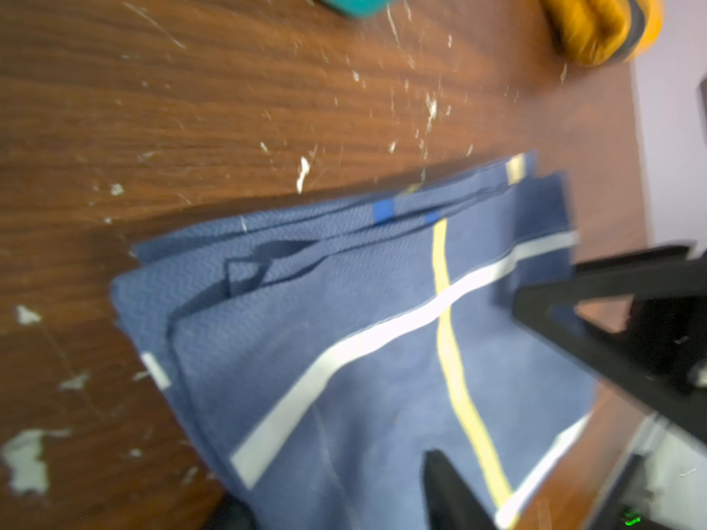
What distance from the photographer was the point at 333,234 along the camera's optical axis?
0.106 metres

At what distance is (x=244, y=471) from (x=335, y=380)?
3.7 centimetres

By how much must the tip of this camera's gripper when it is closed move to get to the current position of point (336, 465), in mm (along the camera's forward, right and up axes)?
(6, -5, -11)

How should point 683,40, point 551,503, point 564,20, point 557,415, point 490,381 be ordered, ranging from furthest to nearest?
point 683,40 → point 564,20 → point 551,503 → point 557,415 → point 490,381

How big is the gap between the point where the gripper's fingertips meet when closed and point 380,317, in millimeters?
41

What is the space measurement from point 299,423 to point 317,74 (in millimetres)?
120

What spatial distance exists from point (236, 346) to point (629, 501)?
38.4cm

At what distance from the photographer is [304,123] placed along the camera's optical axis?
114mm

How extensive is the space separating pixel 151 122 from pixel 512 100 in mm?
218

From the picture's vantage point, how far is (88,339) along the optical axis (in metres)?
0.074

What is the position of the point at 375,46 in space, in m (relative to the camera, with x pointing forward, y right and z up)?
(0.137, 0.010, 0.093)

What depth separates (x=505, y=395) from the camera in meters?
0.151

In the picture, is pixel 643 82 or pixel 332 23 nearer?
pixel 332 23

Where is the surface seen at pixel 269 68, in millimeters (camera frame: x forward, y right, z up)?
(107, -30, 66)

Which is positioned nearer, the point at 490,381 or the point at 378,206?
the point at 378,206

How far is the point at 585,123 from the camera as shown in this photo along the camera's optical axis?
0.290m

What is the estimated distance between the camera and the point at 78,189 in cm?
7.6

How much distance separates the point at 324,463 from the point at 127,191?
0.322 feet

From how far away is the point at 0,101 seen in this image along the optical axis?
0.226ft

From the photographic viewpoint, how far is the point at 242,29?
10.2 cm

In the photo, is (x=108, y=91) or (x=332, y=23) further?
(x=332, y=23)

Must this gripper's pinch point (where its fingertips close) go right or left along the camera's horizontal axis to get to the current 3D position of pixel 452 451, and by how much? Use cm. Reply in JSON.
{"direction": "right", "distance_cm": 4.5}

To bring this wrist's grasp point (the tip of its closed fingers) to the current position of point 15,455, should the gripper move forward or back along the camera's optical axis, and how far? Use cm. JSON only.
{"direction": "back", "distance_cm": 2.8}

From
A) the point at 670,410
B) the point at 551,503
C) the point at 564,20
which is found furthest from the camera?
the point at 564,20

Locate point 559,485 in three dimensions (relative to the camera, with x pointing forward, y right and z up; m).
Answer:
(0.211, 0.149, -0.149)

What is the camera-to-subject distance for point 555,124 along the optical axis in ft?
0.821

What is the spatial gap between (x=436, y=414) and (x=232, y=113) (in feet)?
0.441
